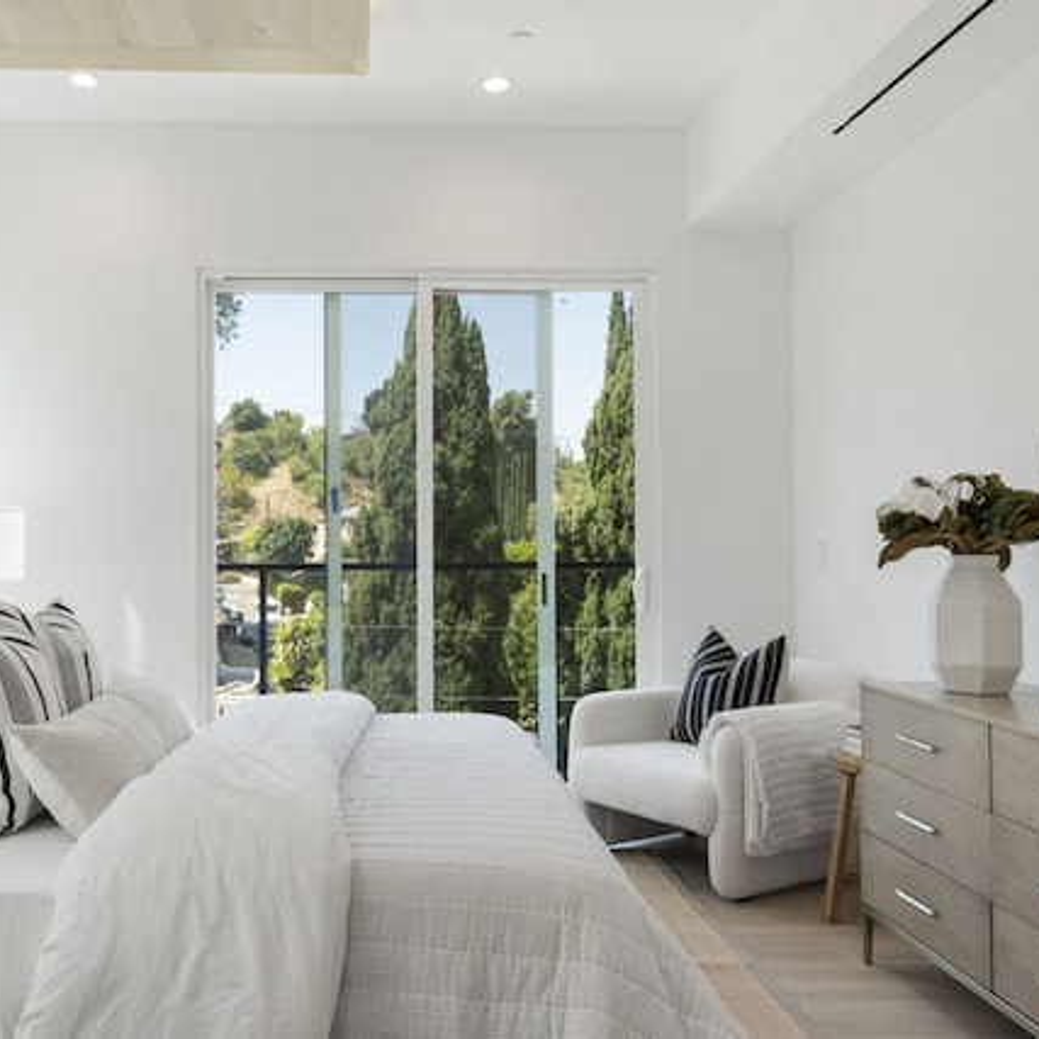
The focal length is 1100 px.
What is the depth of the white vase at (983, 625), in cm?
267.6
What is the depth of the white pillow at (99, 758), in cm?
203.7
